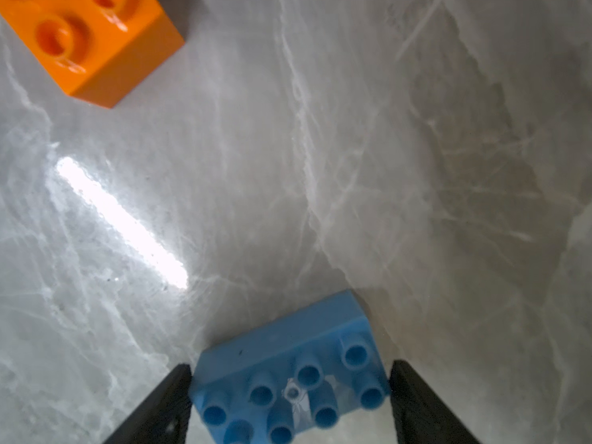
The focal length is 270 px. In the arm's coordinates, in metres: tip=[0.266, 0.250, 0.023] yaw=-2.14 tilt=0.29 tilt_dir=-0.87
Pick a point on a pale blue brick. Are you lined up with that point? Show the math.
Pale blue brick: pixel (290, 385)
Going straight down, the gripper lands at: (286, 379)
Error right in the picture: about 0.001 m
Error up in the picture: about 0.003 m
Picture right, in the arm's axes = (cos(yaw), sin(yaw)) = (cos(-2.14), sin(-2.14)) = (-0.539, -0.842)
Picture up, in the arm's axes = (-sin(yaw), cos(yaw)) = (0.842, -0.539)
Move = error right * picture right + error up * picture up = 0.001 * (-0.539, -0.842) + 0.003 * (0.842, -0.539) = (0.002, -0.002) m
Goal = tip + move = (0.266, 0.250) + (0.002, -0.002) = (0.268, 0.248) m
Distance to move = sqrt(0.002^2 + (-0.002)^2) = 0.003 m
Lined up (within 0.02 m)? 0.003 < 0.02, so yes
